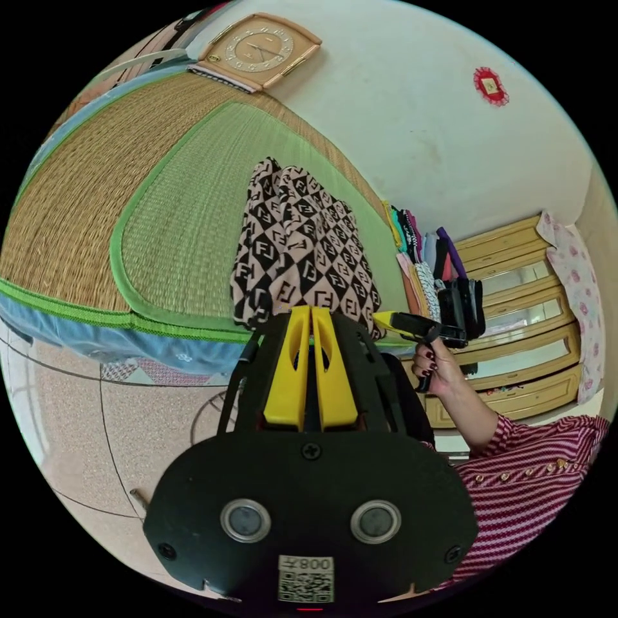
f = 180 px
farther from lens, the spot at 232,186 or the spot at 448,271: the spot at 448,271
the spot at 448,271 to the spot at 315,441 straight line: 158.6 centimetres
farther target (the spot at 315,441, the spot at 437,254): the spot at 437,254
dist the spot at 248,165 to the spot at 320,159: 44.1 centimetres
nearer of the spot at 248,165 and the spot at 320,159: the spot at 248,165
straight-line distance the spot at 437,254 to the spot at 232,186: 145.6 centimetres
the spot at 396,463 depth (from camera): 4.1 centimetres
